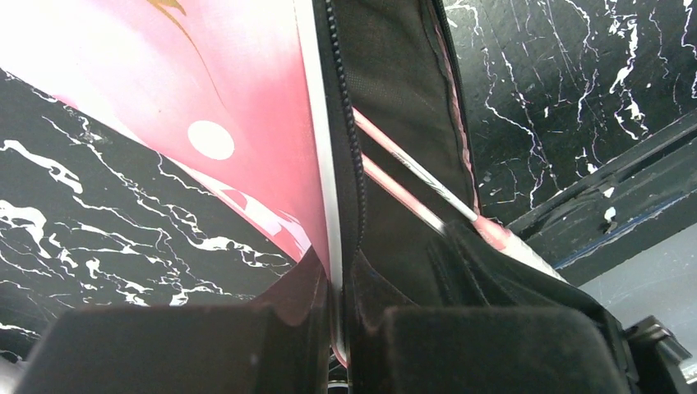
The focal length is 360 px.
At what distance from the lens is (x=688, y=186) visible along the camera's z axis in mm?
356

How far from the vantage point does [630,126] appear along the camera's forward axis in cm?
30.5

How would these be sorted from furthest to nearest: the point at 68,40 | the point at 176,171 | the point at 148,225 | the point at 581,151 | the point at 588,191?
the point at 588,191, the point at 581,151, the point at 148,225, the point at 176,171, the point at 68,40

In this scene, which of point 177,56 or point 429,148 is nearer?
point 177,56

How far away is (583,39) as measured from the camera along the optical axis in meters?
0.256

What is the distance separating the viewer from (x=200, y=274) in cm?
32.1

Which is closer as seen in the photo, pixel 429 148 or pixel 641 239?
pixel 429 148

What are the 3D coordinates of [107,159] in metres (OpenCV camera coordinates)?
(-0.166, -0.029, 0.250)

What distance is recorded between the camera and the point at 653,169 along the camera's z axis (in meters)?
0.338

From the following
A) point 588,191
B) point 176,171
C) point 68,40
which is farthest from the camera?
point 588,191

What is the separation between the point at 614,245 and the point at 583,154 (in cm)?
14.3

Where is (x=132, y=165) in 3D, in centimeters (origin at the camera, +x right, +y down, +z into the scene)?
(-15.1, -2.6, 25.6)

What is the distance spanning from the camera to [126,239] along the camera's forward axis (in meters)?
0.289

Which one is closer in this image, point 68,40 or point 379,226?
point 68,40

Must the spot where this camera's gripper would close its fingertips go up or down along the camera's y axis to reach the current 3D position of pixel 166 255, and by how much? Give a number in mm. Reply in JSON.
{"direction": "down", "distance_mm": 29}

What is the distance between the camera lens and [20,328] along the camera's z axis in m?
0.323

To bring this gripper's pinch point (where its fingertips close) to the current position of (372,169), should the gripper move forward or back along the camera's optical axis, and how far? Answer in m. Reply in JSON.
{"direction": "forward", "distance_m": 0.119}

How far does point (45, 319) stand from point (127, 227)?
0.138m

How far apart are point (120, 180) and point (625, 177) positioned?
1.451 ft

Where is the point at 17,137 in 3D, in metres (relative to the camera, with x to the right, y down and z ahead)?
(-0.215, -0.042, 0.233)

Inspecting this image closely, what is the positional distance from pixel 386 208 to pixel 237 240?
0.130 m

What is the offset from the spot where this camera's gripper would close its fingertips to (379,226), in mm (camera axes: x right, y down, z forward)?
(33, 4, 146)

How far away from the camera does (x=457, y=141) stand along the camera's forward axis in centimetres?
27.9

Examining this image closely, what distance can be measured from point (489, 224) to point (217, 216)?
236mm

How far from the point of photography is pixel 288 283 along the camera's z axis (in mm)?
93

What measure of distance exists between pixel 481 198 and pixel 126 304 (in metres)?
0.340

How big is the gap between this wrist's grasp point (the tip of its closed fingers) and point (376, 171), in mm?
131
